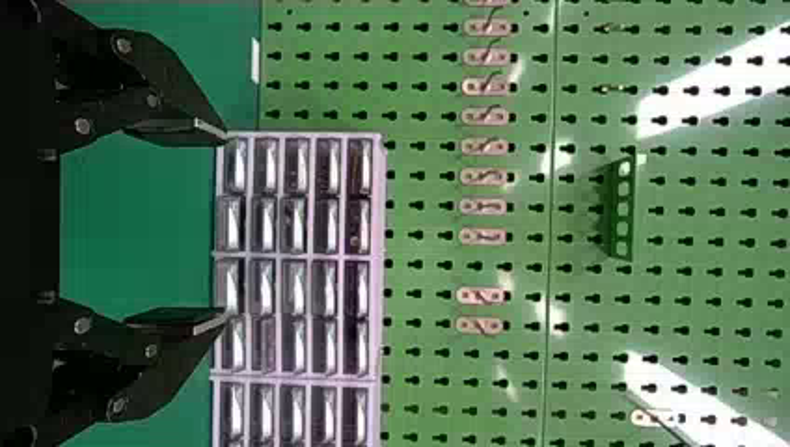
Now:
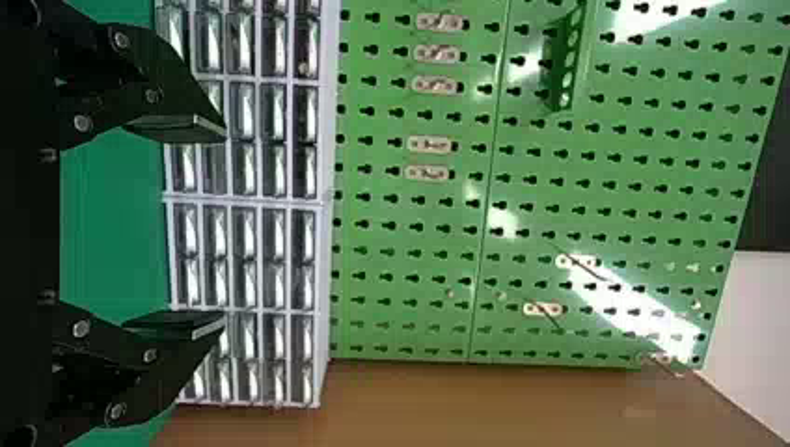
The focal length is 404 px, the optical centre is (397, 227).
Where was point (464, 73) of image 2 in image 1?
[513, 223]
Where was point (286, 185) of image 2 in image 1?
[336, 361]
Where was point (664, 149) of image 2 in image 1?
[738, 290]
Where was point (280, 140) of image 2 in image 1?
[331, 316]
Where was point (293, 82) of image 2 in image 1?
[344, 258]
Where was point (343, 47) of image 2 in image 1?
[389, 203]
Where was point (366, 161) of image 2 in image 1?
[415, 314]
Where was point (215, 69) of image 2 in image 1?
[268, 249]
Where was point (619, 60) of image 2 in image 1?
[673, 202]
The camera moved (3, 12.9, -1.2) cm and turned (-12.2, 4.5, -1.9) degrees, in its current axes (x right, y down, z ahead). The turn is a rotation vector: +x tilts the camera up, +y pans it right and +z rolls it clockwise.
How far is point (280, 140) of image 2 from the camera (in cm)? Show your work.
Same point in image 1: (331, 316)
Lens distortion: small
Corrected for the turn = (331, 316) rotated by (12.2, -4.5, 1.9) degrees = (298, 227)
Disparity in y = 227 - 140 = 87 px
Pixels from centre = 227 - 227 = 0 px
Depth = (focal length · move down - pixels from centre · move ahead) / disparity = (404 · 12.9 - 0 · (-1.2)) / 87 = (5211.6 - 0) / 87 = 5211.6 / 87 = 59.9 cm
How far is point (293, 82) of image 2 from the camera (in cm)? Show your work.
Same point in image 1: (344, 258)
Lens distortion: small
Corrected for the turn = (344, 258) rotated by (12.2, -4.5, 1.9) degrees = (311, 169)
Disparity in y = 169 - 82 = 87 px
Pixels from centre = 169 - 227 = -58 px
Depth = (focal length · move down - pixels from centre · move ahead) / disparity = (404 · 12.9 - (-58) · (-1.2)) / 87 = (5211.6 - 69.6) / 87 = 5142 / 87 = 59.1 cm
